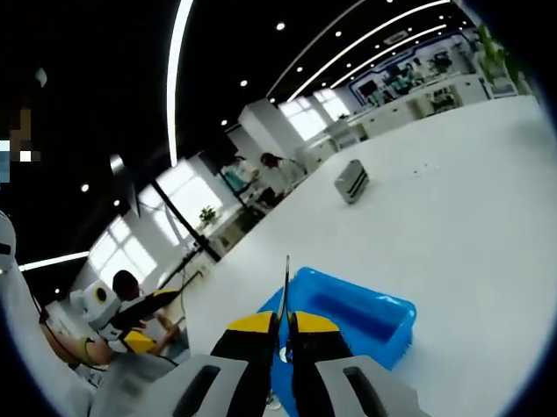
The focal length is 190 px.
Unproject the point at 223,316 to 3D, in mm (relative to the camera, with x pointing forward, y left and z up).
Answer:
(343, 122, -234)

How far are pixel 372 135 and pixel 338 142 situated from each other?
62.6cm

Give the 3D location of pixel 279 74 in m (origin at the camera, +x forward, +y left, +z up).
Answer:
(3.331, -0.014, 3.001)

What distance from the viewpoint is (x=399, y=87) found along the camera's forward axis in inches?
130.35

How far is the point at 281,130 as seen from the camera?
4.018m

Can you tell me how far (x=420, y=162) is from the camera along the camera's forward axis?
0.343 metres

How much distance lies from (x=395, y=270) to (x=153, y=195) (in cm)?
464.2

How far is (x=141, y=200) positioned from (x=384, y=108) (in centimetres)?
499.3

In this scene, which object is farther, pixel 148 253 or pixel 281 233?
pixel 148 253

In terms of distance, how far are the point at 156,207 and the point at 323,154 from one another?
3769 millimetres

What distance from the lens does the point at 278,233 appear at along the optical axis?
0.582m

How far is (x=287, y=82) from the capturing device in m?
3.989

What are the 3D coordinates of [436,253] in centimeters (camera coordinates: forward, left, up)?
(15.6, -18.8, -4.9)

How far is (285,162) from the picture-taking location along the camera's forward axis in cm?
219.9

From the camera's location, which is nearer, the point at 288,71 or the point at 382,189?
the point at 382,189

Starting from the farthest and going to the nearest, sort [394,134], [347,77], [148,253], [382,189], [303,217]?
[347,77] > [148,253] > [394,134] > [303,217] > [382,189]

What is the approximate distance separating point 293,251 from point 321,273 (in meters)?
0.212

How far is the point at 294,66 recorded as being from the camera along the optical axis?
3.327 m

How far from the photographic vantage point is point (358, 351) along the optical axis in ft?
0.415

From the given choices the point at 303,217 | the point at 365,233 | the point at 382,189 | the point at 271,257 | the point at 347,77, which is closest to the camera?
the point at 365,233

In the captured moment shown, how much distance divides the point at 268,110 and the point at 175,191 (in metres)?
2.891

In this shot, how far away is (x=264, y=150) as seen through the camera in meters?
4.320

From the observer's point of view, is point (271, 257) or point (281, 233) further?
point (281, 233)
